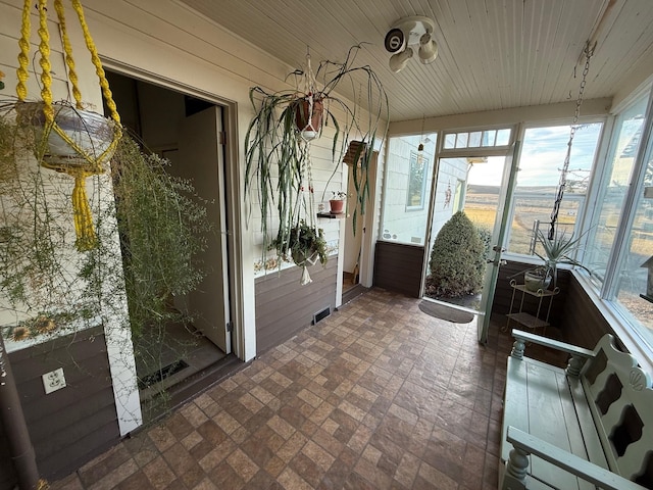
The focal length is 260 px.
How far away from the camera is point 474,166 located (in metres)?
5.77

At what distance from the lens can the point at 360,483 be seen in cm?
139

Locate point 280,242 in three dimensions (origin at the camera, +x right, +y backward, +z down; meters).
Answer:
(-0.39, -2.17, -0.02)

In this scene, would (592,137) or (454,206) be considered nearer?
(592,137)

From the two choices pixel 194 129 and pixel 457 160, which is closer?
pixel 194 129

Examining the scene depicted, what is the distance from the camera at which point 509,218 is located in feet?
10.6

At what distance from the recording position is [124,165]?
115 cm

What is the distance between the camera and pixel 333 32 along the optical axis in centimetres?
165

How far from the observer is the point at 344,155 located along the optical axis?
2689mm

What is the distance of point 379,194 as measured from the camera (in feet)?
12.4

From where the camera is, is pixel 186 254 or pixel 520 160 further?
pixel 520 160

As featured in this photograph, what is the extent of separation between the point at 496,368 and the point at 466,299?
175 cm

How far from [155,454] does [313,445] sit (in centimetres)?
90

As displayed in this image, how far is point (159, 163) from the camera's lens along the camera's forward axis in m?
1.30

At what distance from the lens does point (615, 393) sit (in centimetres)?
133

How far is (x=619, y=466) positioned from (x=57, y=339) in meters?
2.54

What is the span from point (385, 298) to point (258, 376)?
217 centimetres

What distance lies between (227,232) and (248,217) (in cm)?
21

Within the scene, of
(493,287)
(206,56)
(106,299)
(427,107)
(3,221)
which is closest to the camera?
(3,221)

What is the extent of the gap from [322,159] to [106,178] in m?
1.83

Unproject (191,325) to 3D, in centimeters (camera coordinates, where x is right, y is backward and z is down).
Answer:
(-143, -277, 85)

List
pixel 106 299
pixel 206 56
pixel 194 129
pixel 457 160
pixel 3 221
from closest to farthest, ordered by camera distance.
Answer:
pixel 3 221 → pixel 106 299 → pixel 206 56 → pixel 194 129 → pixel 457 160

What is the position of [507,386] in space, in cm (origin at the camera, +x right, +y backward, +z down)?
(110, -158, 86)
